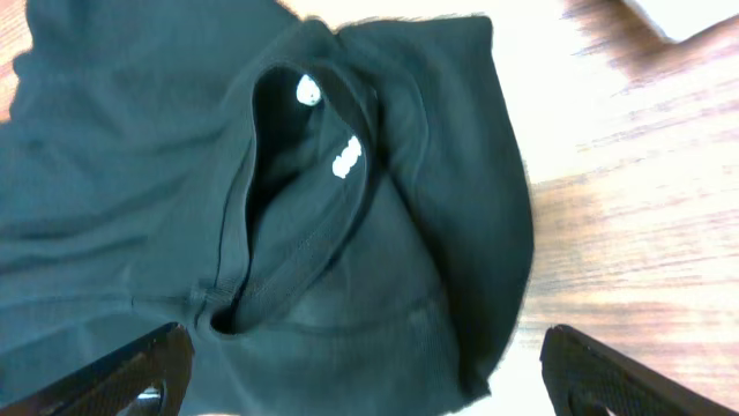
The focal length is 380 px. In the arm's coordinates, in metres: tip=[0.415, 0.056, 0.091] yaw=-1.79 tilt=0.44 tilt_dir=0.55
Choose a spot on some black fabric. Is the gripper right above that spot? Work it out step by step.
Black fabric: at (340, 283)
Where the gripper would land: (413, 274)
Offset right in the image ≈ -0.029 m
Offset up in the image ≈ -0.006 m
Image right, in the arm's axes = (cos(yaw), sin(yaw)) = (cos(-1.79), sin(-1.79)) = (-0.217, -0.976)
Image up, in the arm's axes = (-sin(yaw), cos(yaw)) = (0.976, -0.217)
Move = offset right * image right + offset up * image up = -0.029 * (-0.217, -0.976) + (-0.006) * (0.976, -0.217) = (0.000, 0.030) m
Goal = tip + move = (0.415, 0.056) + (0.000, 0.030) = (0.415, 0.086) m
Distance to move = sqrt(0.000^2 + 0.030^2) = 0.030 m
Lined up (within 0.02 m)? 0.030 >= 0.02, so no
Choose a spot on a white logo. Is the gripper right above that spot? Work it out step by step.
White logo: at (344, 161)
Where the gripper would land: (413, 274)
Offset right in the image ≈ -0.031 m
Offset up in the image ≈ 0.045 m
Image right, in the arm's axes = (cos(yaw), sin(yaw)) = (cos(-1.79), sin(-1.79)) = (-0.217, -0.976)
Image up, in the arm's axes = (-sin(yaw), cos(yaw)) = (0.976, -0.217)
Move = offset right * image right + offset up * image up = -0.031 * (-0.217, -0.976) + 0.045 * (0.976, -0.217) = (0.051, 0.020) m
Goal = tip + move = (0.415, 0.056) + (0.051, 0.020) = (0.466, 0.076) m
Distance to move = sqrt(0.051^2 + 0.020^2) = 0.055 m
Lined up (within 0.02 m)? 0.055 >= 0.02, so no
